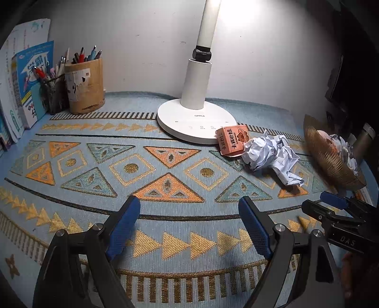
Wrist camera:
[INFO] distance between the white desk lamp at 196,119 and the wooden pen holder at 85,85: 24.6 cm
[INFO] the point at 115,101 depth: 31.0 cm
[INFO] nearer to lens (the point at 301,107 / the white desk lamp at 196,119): The white desk lamp at 196,119
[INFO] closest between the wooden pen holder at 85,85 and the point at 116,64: The wooden pen holder at 85,85
